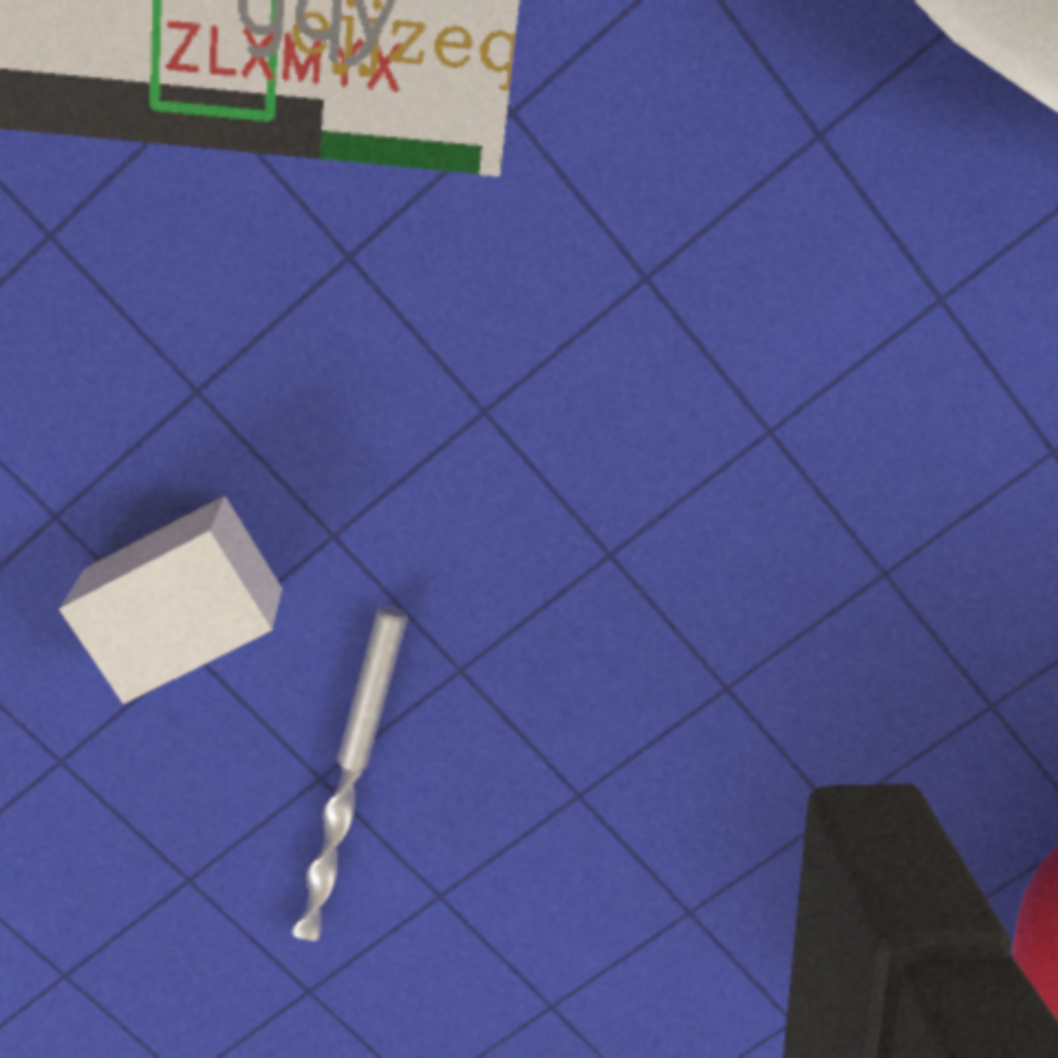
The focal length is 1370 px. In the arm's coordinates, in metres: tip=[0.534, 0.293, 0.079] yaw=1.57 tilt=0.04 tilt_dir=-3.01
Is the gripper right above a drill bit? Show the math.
Drill bit: pixel (353, 759)
Where the gripper would land: (361, 426)
Gap right in the picture ≈ -0.003 m
Gap up in the picture ≈ -0.053 m
Picture right, in the arm's axes = (cos(yaw), sin(yaw)) = (cos(1.57), sin(1.57)) = (0.001, 1.000)
Picture up, in the arm's axes = (-sin(yaw), cos(yaw)) = (-1.000, 0.001)
Move = gap right * picture right + gap up * picture up = -0.003 * (0.001, 1.000) + (-0.053) * (-1.000, 0.001) = (0.053, -0.003) m
Goal = tip + move = (0.534, 0.293) + (0.053, -0.003) = (0.587, 0.290) m
Length of the move = sqrt(0.053^2 + (-0.003)^2) = 0.053 m
Lined up (within 0.02 m)? 0.053 >= 0.02, so no
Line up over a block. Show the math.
Block: pixel (173, 600)
Where the gripper would land: (361, 426)
Gap right in the picture ≈ -0.027 m
Gap up in the picture ≈ -0.021 m
Picture right, in the arm's axes = (cos(yaw), sin(yaw)) = (cos(1.57), sin(1.57)) = (0.001, 1.000)
Picture up, in the arm's axes = (-sin(yaw), cos(yaw)) = (-1.000, 0.001)
Move = gap right * picture right + gap up * picture up = -0.027 * (0.001, 1.000) + (-0.021) * (-1.000, 0.001) = (0.021, -0.027) m
Goal = tip + move = (0.534, 0.293) + (0.021, -0.027) = (0.555, 0.266) m
Length of the move = sqrt(0.021^2 + (-0.027)^2) = 0.034 m
Lined up before moving (within 0.02 m)? 0.034 >= 0.02, so no
